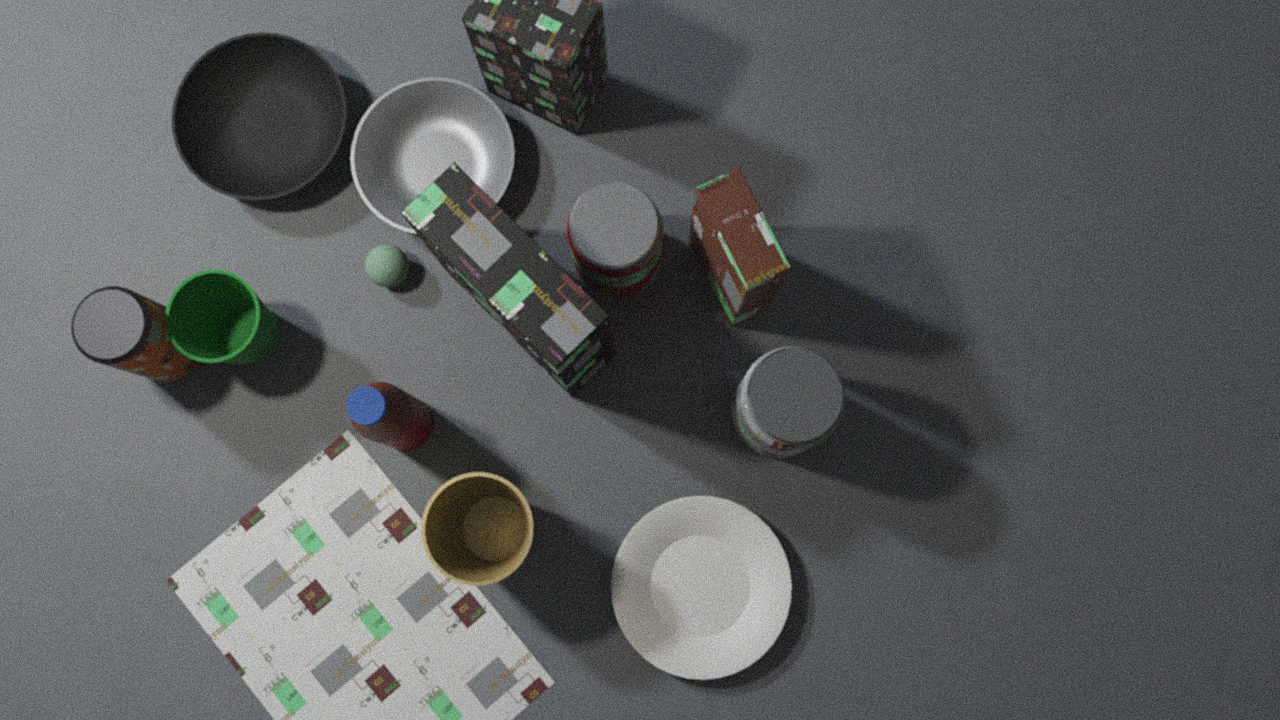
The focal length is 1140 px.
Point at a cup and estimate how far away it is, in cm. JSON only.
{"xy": [477, 529], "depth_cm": 103.1}
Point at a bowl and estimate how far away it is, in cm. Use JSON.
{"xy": [428, 143], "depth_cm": 108.5}
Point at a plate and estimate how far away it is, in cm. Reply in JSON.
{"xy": [701, 587], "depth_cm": 102.3}
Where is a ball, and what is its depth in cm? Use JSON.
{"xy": [387, 265], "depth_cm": 103.2}
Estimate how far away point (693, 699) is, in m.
1.012
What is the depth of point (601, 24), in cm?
96.9
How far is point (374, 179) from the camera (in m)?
1.067
